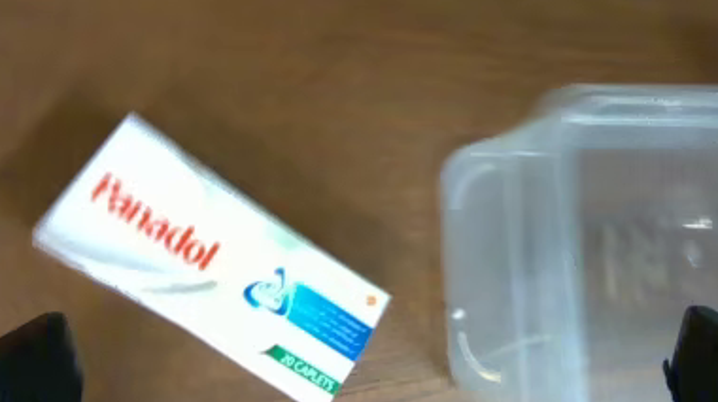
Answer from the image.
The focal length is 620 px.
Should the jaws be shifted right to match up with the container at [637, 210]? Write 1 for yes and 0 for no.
1
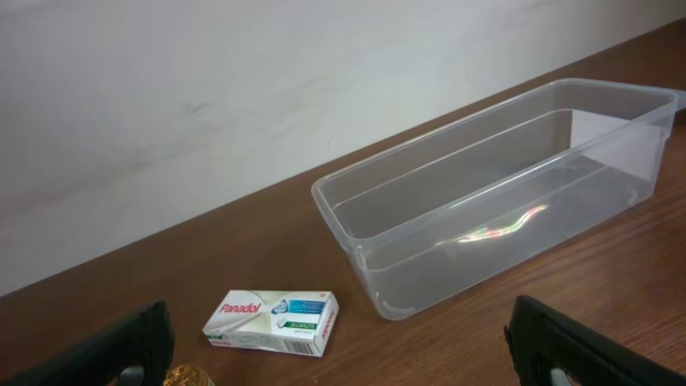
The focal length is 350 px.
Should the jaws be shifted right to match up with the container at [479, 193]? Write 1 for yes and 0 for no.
1
